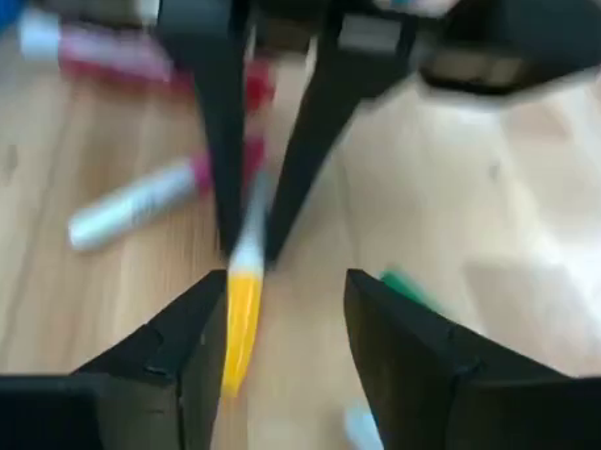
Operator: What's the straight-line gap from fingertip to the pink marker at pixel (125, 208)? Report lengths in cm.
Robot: The pink marker at pixel (125, 208) is 7.8cm away.
